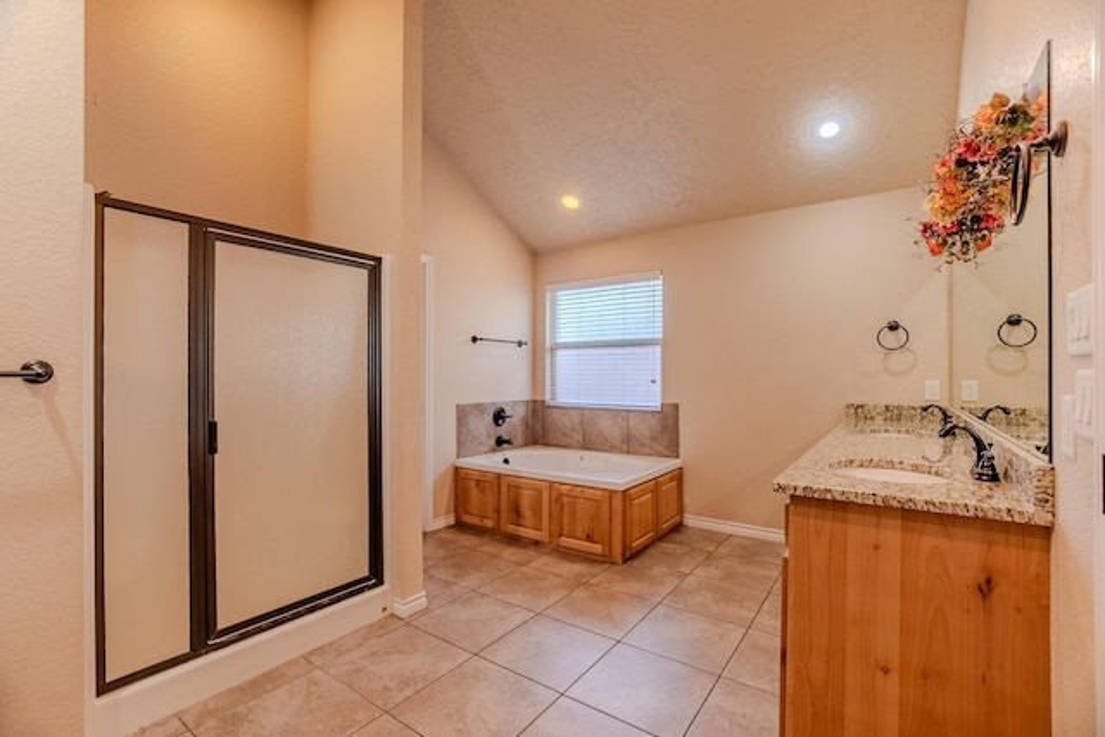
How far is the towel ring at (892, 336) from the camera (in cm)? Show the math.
Opposite edges: (875, 336), (910, 336)
Real size ≈ 22.3 cm
Apparent size = 910 - 875 = 35 px
Focal length ≈ 490 px
Depth = focal length * real size / apparent size = 490 * 22.3 / 35 = 312.2 cm
